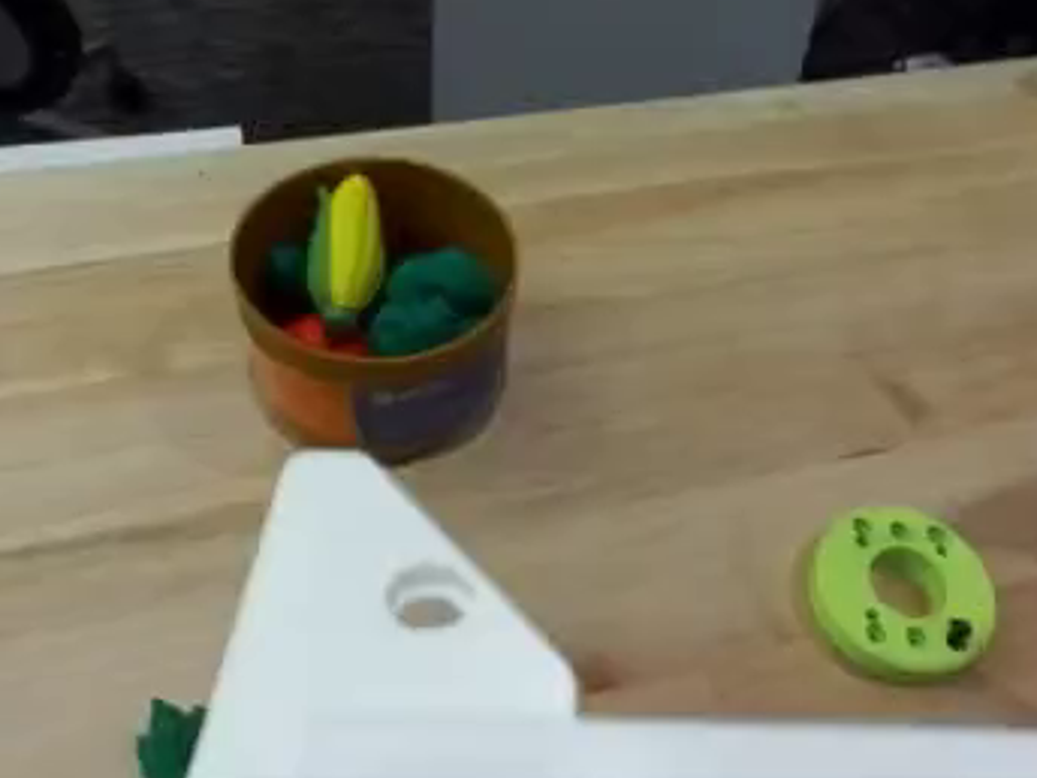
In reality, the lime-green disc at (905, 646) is 9 cm wide.
